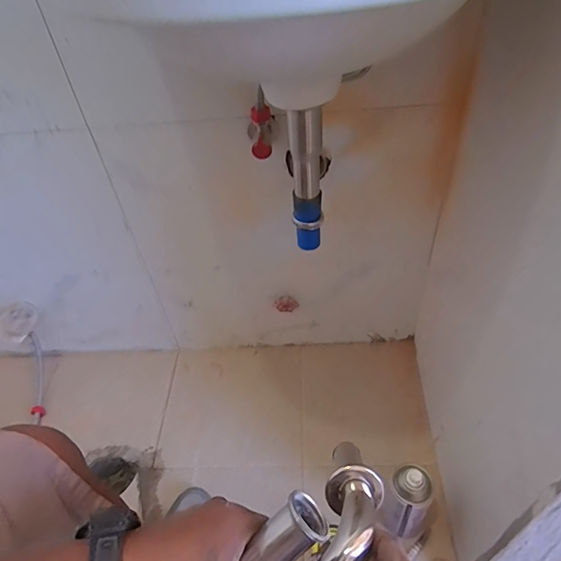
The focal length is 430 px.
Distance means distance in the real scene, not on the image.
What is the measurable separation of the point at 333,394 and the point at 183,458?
13.14 inches

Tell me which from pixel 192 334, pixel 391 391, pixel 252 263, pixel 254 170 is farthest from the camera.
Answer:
pixel 192 334

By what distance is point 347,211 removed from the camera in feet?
2.479

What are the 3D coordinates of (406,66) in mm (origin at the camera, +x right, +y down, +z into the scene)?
(176, -298, 602)

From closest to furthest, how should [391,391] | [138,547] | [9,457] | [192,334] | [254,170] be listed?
[138,547] → [9,457] → [254,170] → [391,391] → [192,334]

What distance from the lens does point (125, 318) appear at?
1.023 meters

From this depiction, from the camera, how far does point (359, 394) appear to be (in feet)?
2.967

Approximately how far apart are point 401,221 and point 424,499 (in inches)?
17.67

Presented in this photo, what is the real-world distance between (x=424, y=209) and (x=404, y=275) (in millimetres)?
152

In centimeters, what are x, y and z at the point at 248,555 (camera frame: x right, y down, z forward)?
(-2.4, 20.5, 32.2)

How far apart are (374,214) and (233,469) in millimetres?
560

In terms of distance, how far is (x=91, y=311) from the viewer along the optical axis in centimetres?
101.0

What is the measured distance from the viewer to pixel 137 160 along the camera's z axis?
70.5cm

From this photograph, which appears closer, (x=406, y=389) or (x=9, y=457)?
(x=9, y=457)

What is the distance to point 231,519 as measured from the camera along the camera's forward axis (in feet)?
1.075

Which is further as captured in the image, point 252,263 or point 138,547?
point 252,263

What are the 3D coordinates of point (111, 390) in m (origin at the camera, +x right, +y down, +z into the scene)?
(-0.398, 0.259, 1.019)

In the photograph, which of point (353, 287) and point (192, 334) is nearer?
point (353, 287)

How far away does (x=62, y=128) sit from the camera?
67.5 cm

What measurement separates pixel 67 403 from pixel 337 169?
81.2cm

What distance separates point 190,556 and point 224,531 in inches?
1.13

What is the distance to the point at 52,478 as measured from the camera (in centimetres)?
40.6

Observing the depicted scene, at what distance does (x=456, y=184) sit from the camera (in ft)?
2.286
